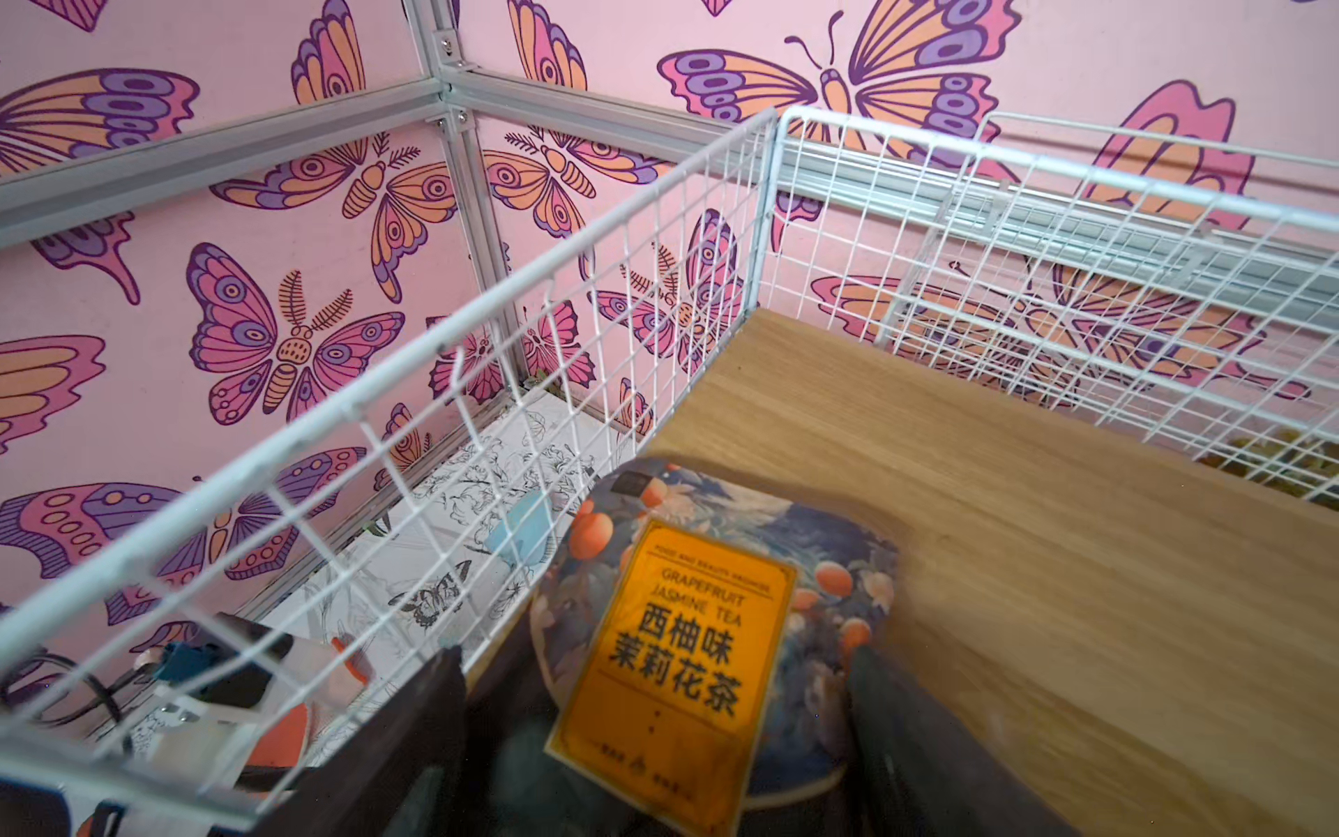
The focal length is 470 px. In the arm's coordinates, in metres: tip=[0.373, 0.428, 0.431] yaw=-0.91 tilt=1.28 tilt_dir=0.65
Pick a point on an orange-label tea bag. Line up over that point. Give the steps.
Orange-label tea bag: at (687, 653)
Going straight down, the gripper lands at: (660, 678)
Offset right in the image: about 0.005 m
Offset up in the image: about 0.002 m
Image right, in the arm's axes = (cos(yaw), sin(yaw)) = (cos(-0.91), sin(-0.91)) = (0.614, -0.790)
Image up, in the arm's axes = (-sin(yaw), cos(yaw)) = (0.790, 0.614)
Move = offset right * image right + offset up * image up = 0.005 * (0.614, -0.790) + 0.002 * (0.790, 0.614) = (0.005, -0.003) m
Goal = tip + move = (0.373, 0.428) + (0.005, -0.003) = (0.378, 0.425) m
Distance to move = sqrt(0.005^2 + (-0.003)^2) = 0.006 m
Already lined up (within 0.02 m)? 0.006 < 0.02, so yes
